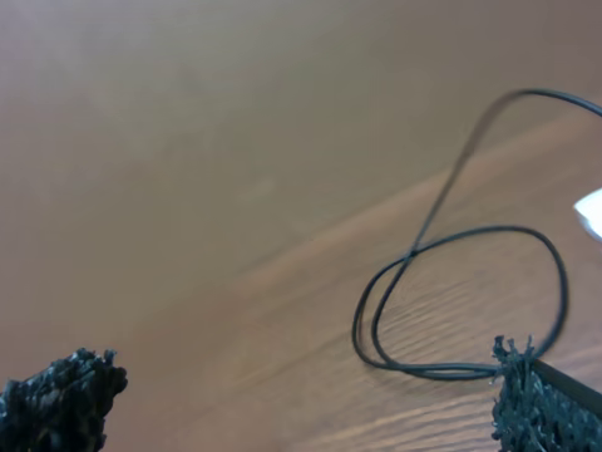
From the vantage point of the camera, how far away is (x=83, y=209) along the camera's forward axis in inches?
27.74

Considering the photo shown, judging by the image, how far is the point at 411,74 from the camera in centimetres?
54.7

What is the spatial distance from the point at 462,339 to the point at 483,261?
0.310 ft

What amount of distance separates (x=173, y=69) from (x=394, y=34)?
0.312 metres

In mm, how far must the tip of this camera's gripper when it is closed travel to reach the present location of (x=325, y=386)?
298

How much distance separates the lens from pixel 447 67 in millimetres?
537

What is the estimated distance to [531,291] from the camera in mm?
324

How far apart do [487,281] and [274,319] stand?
266 mm

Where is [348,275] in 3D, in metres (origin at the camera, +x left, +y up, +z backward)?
(-0.059, -0.061, -0.504)

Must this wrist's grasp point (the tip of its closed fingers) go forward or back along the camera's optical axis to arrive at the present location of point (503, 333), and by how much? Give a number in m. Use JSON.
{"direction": "forward", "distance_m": 0.212}

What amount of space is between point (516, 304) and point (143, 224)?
1.927ft

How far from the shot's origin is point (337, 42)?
54.1 cm

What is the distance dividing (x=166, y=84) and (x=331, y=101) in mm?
243

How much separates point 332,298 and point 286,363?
96 millimetres

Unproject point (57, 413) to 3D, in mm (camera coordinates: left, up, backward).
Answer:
(45, -35, -76)

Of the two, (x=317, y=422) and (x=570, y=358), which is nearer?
(x=570, y=358)

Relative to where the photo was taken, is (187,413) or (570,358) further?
(187,413)

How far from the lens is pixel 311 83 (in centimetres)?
56.9

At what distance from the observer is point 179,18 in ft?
1.818

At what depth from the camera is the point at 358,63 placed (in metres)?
0.550

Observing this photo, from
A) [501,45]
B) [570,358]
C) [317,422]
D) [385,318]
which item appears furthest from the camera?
[501,45]

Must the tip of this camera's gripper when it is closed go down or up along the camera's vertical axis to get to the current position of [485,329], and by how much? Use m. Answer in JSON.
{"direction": "down", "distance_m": 0.048}

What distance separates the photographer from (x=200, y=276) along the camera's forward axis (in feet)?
2.418

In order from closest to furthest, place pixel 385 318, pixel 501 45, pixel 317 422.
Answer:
pixel 317 422 → pixel 385 318 → pixel 501 45

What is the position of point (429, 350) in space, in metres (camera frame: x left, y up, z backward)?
(-0.107, -0.103, -0.334)

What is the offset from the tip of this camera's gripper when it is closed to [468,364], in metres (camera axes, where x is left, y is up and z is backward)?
(-0.123, -0.069, -0.204)

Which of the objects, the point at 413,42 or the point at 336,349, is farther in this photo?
the point at 413,42
